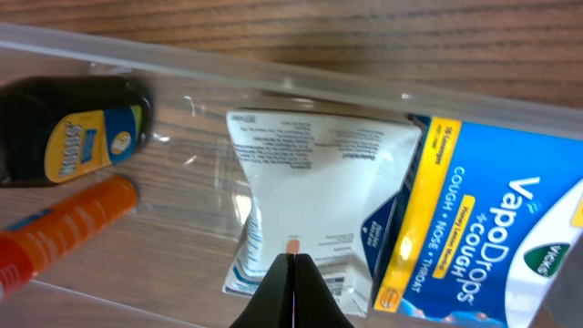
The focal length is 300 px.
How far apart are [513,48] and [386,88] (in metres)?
0.061

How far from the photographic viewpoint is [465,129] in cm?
12.1

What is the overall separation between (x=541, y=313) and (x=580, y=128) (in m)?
0.117

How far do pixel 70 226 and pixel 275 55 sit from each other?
142mm

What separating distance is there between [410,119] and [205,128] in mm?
117

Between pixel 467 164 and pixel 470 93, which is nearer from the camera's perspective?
pixel 467 164

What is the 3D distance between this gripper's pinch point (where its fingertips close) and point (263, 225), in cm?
5.1

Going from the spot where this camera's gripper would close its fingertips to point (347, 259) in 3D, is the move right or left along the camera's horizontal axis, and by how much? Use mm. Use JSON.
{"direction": "right", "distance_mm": 30}

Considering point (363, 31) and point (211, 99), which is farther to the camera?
point (211, 99)

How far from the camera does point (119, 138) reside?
16.2 cm

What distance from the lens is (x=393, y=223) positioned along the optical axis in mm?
143

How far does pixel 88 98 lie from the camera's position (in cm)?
14.4

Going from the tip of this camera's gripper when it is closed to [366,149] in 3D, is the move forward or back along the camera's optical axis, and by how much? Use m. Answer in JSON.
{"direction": "forward", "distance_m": 0.037}

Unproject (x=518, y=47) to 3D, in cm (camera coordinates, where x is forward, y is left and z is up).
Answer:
(14.2, -11.2, 5.6)

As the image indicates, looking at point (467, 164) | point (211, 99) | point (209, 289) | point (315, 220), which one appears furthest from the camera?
point (209, 289)

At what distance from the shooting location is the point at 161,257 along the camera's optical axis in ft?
0.720

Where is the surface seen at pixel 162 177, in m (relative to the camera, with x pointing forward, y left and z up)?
(0.198, 0.085, -0.010)

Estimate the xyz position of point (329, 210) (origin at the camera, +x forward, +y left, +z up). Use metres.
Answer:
(0.144, -0.020, -0.023)

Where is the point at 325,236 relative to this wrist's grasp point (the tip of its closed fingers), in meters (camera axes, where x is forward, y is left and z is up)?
(0.052, -0.018, -0.002)

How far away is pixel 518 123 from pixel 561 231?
5.6 cm

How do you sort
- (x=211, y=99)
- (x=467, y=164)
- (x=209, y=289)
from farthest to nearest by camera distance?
1. (x=209, y=289)
2. (x=211, y=99)
3. (x=467, y=164)

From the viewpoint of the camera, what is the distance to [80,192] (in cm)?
17.2

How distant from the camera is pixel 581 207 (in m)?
0.125

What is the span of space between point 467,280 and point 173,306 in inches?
8.20

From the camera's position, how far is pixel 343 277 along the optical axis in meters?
0.150

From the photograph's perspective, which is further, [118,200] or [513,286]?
[118,200]

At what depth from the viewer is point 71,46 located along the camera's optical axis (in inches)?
7.10
